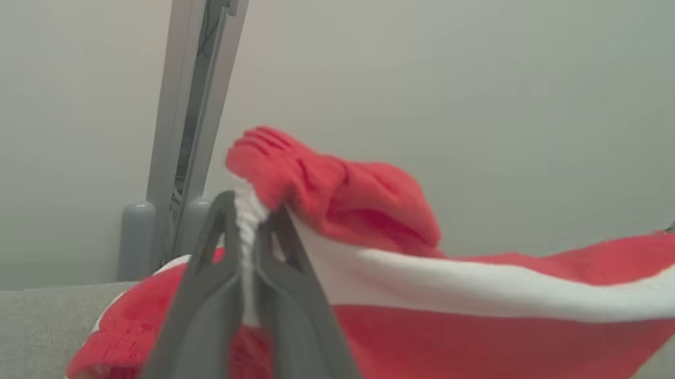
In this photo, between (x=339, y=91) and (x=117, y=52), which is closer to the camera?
(x=117, y=52)

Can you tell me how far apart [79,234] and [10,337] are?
0.34 meters

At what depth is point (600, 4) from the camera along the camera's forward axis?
63.2 cm

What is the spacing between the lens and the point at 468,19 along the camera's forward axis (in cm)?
55.6

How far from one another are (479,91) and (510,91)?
0.05 meters

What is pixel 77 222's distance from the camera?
1.569 ft

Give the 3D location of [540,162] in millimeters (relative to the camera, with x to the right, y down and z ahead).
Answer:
(325, -45, 786)

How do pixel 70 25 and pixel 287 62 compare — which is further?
pixel 287 62

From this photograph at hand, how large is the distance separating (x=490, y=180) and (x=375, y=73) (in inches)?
12.57

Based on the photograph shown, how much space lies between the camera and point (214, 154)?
0.51 m

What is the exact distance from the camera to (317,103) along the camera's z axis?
534 millimetres

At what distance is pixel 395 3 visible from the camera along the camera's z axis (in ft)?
1.64

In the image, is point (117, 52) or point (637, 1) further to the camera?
point (637, 1)

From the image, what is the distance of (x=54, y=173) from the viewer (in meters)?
0.43

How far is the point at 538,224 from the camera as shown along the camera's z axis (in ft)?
2.96

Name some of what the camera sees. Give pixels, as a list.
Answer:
- garment [493,344]

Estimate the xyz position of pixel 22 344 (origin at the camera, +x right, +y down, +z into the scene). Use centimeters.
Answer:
(-14.6, 7.3, 18.7)

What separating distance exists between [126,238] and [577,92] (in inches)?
26.38
